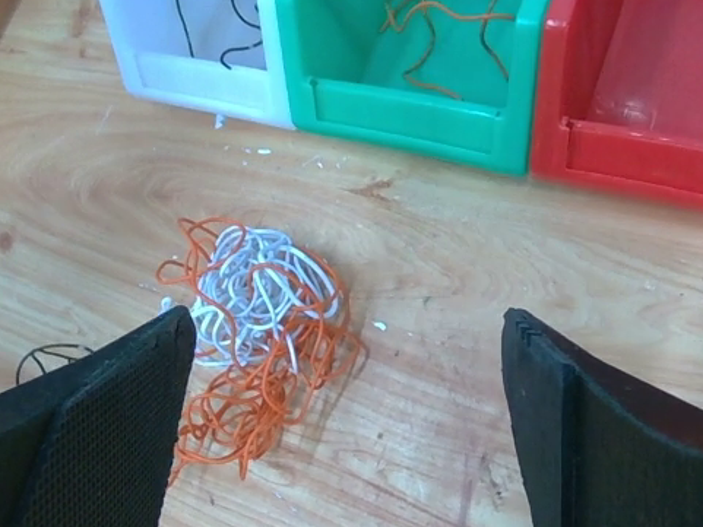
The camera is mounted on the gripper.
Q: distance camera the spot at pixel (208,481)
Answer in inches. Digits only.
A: 12.5
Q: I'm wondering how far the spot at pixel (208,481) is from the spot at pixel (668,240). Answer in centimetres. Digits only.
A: 24.4
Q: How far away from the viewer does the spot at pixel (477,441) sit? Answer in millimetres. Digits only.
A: 272
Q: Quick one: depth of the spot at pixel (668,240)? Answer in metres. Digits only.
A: 0.262
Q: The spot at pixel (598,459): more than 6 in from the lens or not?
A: no
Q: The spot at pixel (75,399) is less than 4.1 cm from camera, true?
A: no
